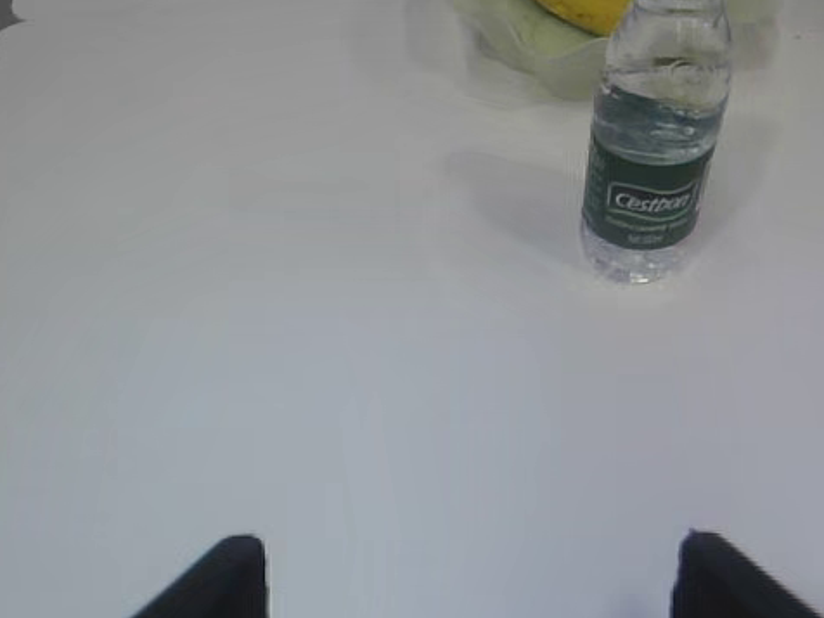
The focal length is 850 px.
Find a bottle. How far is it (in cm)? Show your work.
Position in the image: (667, 71)
Edge pixels: (594, 115), (713, 142)
Apparent size = sqrt((713 - 594)^2 + (142 - 115)^2) = 122 px
Actual size ≈ 5.6 cm
Depth = focal length * actual size / apparent size = 850 * 5.6 / 122 = 39.0 cm
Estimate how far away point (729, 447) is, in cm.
38.4
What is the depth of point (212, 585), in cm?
10.0
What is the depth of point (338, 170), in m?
0.52
